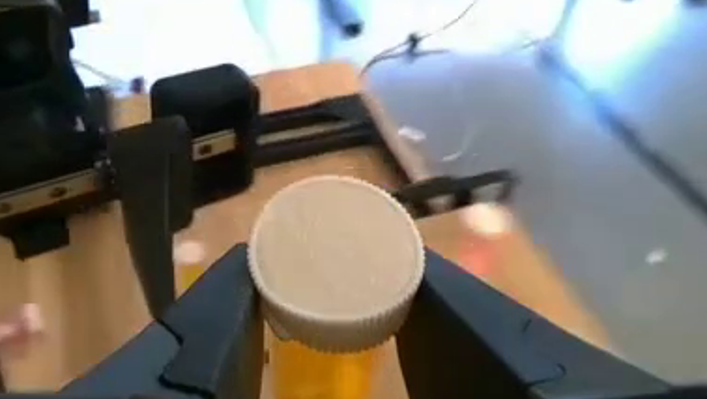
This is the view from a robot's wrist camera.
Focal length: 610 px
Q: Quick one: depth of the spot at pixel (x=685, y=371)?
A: I'd estimate 1561 millimeters.
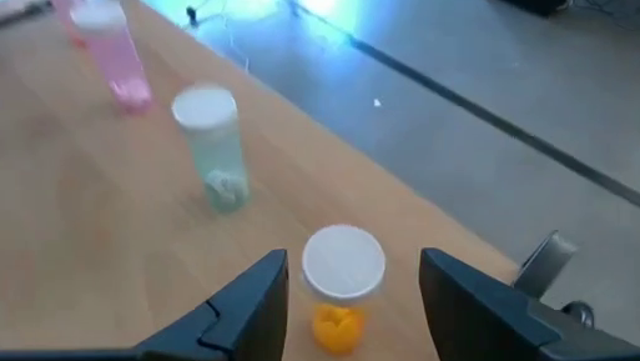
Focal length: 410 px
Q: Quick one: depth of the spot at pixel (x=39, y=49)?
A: I'd estimate 306 millimeters.
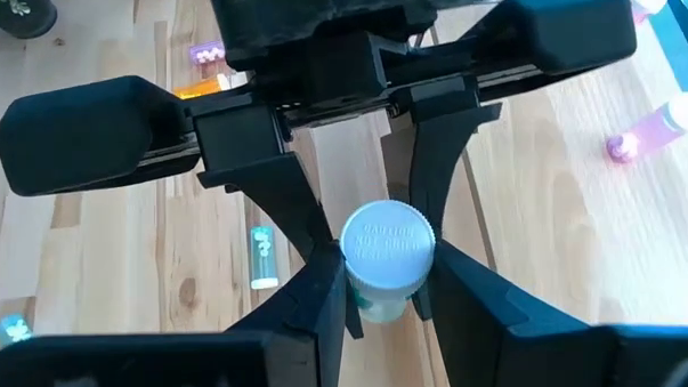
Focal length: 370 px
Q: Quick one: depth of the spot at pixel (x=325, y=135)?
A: I'd estimate 448 millimeters.
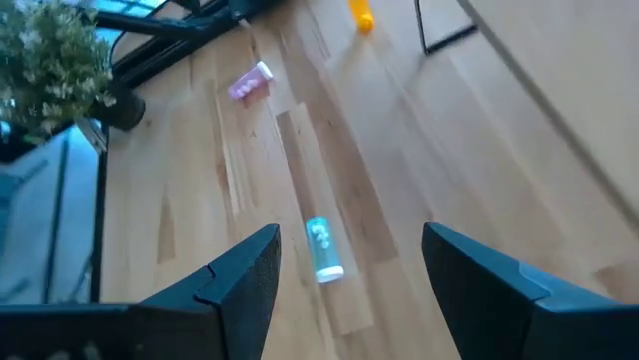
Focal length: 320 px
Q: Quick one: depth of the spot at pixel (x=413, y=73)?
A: I'd estimate 378 millimeters.
